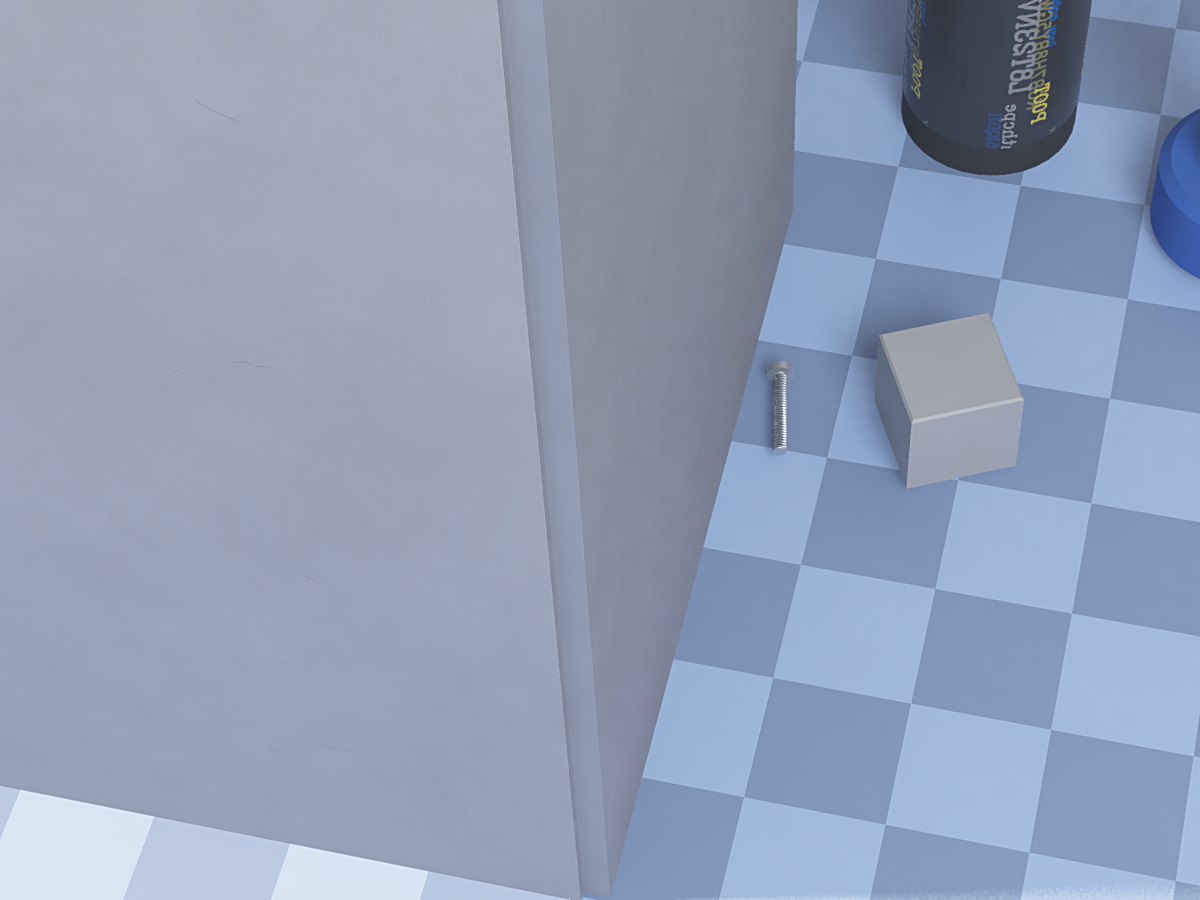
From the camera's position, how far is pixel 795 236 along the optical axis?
107.5 cm

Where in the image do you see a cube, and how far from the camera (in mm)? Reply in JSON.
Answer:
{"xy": [948, 400], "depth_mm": 979}

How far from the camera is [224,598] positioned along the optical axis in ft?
2.687

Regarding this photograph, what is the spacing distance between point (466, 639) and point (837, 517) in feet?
0.754

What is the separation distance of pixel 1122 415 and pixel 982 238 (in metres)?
0.093

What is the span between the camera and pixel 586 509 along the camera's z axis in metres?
0.755

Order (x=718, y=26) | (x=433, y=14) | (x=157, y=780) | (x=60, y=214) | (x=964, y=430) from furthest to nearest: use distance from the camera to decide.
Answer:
(x=964, y=430) → (x=157, y=780) → (x=718, y=26) → (x=60, y=214) → (x=433, y=14)

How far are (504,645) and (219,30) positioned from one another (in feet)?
0.770

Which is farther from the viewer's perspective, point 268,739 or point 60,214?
point 268,739

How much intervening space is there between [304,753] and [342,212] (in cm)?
26.2

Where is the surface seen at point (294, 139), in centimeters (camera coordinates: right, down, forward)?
(-6.8, -6.9, 65.0)

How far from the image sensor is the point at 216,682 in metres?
0.859

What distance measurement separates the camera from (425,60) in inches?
24.34

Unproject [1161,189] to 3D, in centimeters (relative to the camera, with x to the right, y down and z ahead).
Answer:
(20.1, -9.3, 104.5)

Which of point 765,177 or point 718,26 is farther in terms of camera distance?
point 765,177

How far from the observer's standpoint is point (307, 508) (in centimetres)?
77.1

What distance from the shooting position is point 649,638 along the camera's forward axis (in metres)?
0.906

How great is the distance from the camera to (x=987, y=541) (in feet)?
3.255
